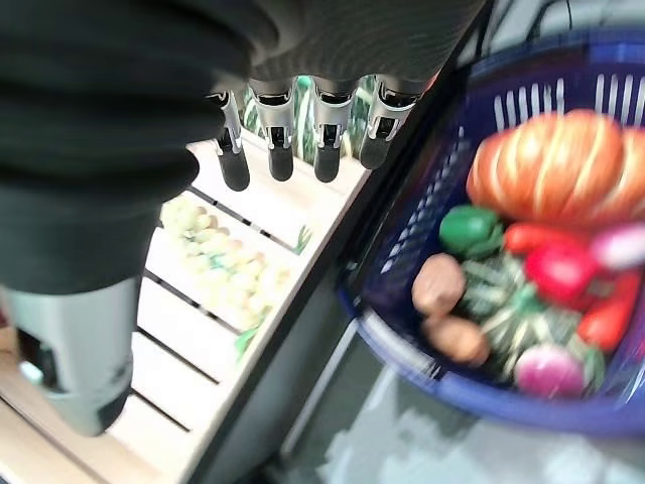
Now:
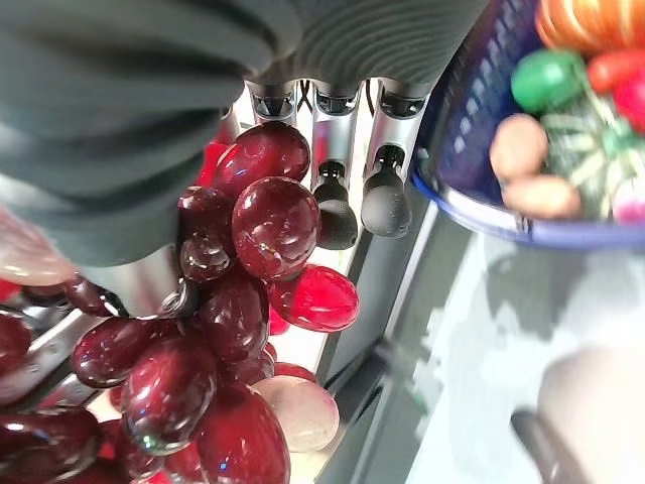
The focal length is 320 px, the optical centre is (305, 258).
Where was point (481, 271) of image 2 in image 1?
[392, 398]
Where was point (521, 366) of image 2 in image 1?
out of view
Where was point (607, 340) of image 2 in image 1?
out of view
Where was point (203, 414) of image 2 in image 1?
out of view
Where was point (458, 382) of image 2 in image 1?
out of view
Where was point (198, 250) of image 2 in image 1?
out of view
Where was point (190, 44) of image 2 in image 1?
on the gripper
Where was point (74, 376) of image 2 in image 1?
out of view
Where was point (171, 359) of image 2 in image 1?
out of view
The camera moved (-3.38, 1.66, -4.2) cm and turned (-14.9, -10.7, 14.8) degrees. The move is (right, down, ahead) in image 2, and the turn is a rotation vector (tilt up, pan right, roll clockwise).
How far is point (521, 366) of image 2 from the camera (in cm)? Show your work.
Match in image 1: out of view, so can't triangulate
Depth by eye ≈ 67.3 cm
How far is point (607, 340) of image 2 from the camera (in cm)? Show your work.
Match in image 1: out of view, so can't triangulate
Depth by eye ≈ 57.5 cm
